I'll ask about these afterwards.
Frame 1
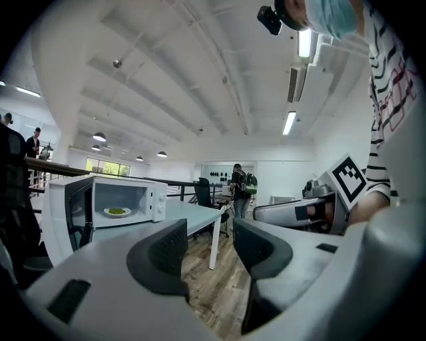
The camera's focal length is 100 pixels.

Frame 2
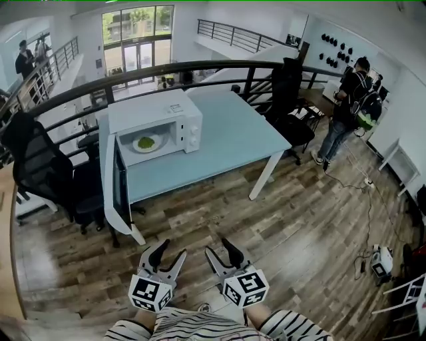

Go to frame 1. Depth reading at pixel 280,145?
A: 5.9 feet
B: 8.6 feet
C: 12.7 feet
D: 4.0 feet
C: 12.7 feet

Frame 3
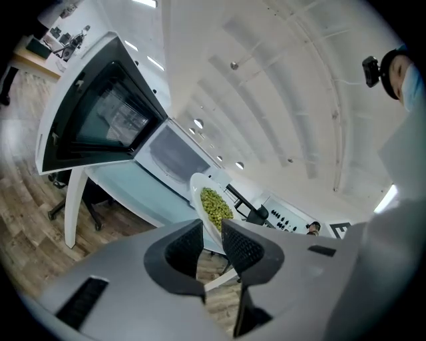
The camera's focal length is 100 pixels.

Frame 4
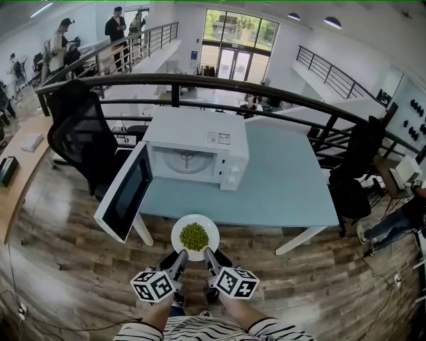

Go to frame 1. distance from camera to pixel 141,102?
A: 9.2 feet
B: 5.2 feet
A: 9.2 feet

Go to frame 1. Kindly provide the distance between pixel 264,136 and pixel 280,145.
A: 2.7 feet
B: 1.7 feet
A: 2.7 feet

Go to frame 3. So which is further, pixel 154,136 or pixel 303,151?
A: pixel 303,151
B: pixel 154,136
A: pixel 303,151

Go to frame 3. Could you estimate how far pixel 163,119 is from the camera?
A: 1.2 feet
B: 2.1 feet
A: 1.2 feet

